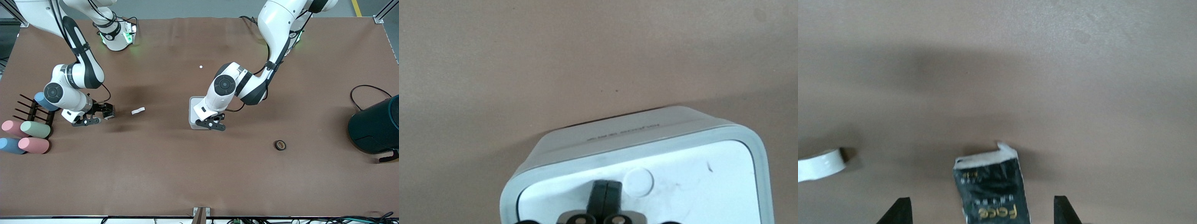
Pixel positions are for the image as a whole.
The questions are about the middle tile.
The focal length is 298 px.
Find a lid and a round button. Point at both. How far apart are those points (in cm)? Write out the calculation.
Lid: pixel (700, 181), depth ≈ 15.7 cm
Round button: pixel (640, 181), depth ≈ 15.5 cm
Gap across the image ≈ 3.2 cm
Depth gap = 15.7 - 15.5 = 0.2 cm
Straight-line distance = sqrt(gap across the image^2 + depth gap^2) = sqrt(3.2^2 + 0.2^2) = 3.2 cm
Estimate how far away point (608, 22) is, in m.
0.255
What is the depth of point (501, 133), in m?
0.256
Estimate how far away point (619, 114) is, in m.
0.266
